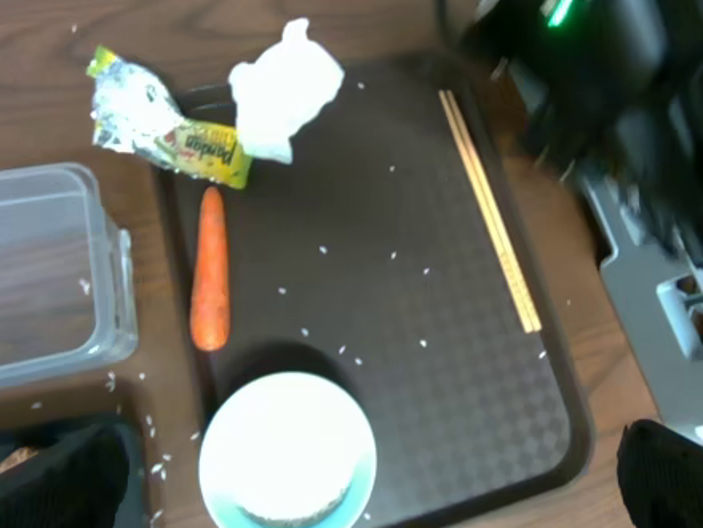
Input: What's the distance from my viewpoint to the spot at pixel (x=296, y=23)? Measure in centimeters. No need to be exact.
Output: 46 centimeters
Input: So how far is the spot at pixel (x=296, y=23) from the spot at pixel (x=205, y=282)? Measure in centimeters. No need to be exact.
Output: 24 centimeters
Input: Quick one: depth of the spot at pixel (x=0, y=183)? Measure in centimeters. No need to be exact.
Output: 35 centimeters
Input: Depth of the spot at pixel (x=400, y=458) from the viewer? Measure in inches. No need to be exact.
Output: 16 inches
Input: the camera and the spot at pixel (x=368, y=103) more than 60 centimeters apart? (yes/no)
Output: no
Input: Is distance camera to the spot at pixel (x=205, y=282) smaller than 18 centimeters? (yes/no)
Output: no
